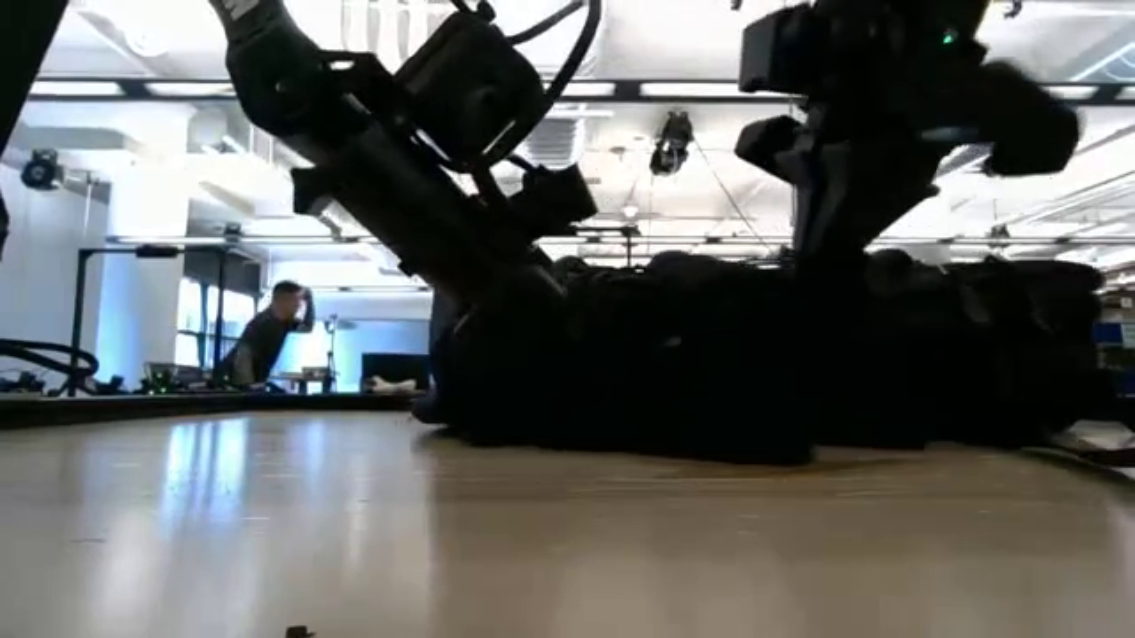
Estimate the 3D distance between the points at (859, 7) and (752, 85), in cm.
6.7
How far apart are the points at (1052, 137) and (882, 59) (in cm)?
8.3
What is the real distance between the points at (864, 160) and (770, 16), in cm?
8.3
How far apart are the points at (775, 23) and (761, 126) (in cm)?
9.3
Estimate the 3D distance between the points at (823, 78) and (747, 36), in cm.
4.5
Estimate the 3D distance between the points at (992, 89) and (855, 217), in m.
0.092
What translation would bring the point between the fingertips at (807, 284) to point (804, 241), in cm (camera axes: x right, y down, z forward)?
-0.2, -2.4, 0.1
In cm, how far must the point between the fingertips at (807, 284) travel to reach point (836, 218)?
3.8
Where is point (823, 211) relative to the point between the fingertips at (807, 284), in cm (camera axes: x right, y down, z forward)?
0.4, -3.8, -1.1
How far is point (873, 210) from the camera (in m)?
0.304
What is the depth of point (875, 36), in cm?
25.6
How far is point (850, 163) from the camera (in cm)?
28.6
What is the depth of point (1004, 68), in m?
0.216
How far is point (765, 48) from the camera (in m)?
0.283
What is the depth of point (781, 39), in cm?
27.2
